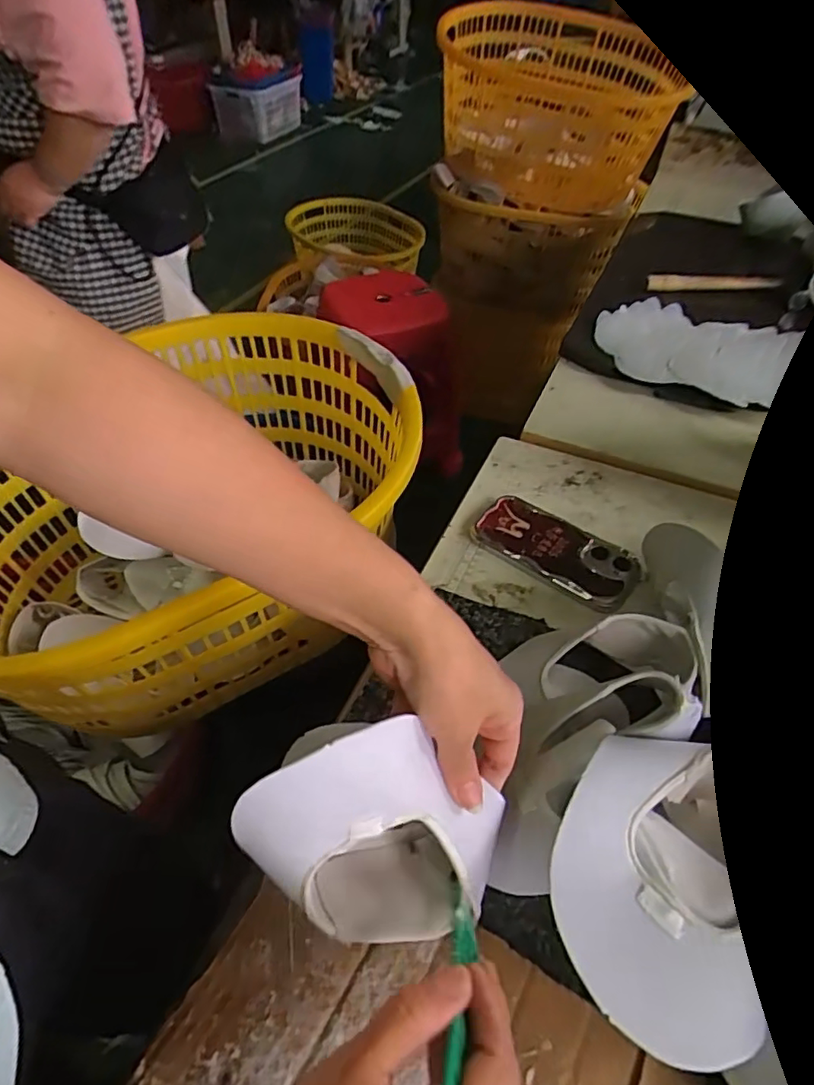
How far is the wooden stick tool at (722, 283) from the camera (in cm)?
93.1
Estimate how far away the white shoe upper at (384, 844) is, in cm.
32.9
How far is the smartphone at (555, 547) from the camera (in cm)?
60.2
